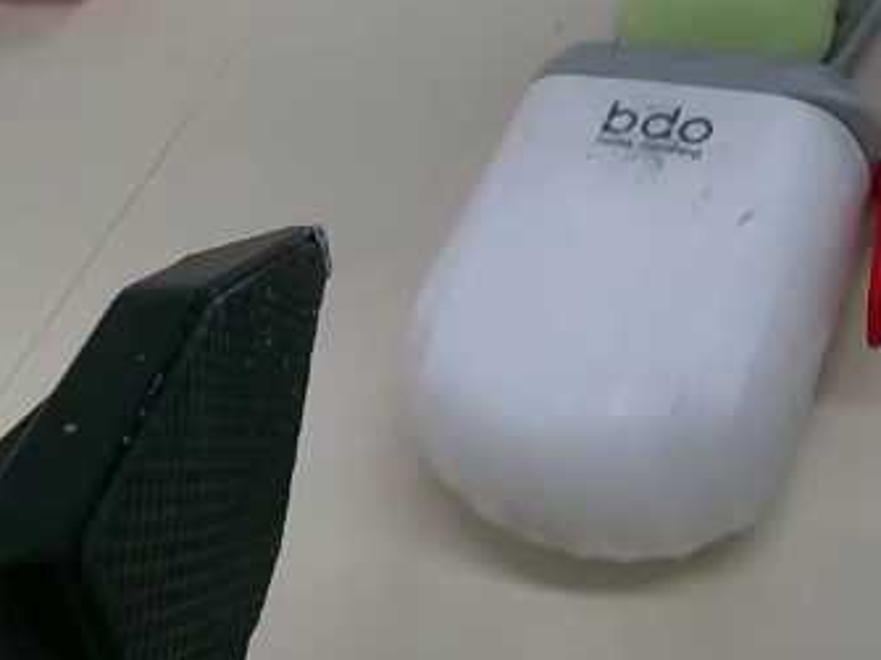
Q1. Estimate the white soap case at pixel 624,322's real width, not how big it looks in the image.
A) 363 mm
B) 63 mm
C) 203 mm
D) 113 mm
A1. B)

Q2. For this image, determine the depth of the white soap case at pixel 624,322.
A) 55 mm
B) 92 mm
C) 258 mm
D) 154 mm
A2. D)

